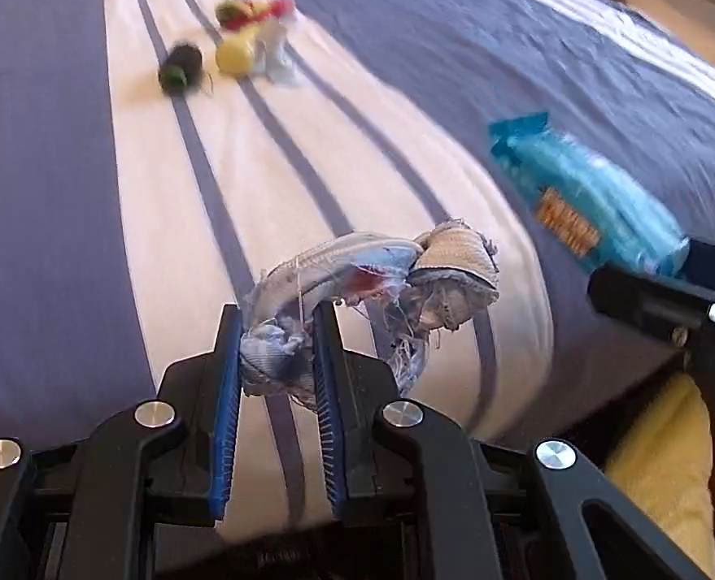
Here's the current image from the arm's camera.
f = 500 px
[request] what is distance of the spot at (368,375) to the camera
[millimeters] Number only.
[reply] 93
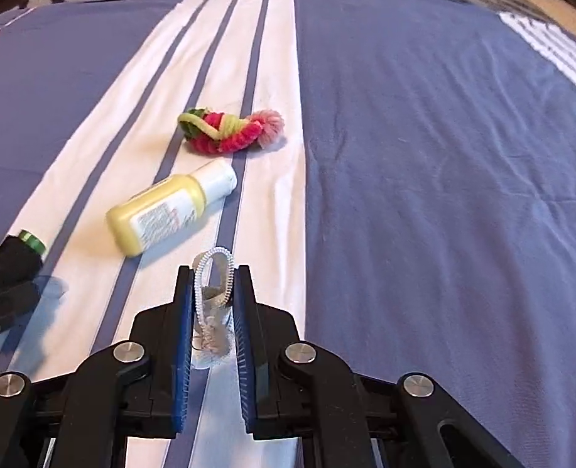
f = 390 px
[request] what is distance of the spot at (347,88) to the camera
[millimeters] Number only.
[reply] 348
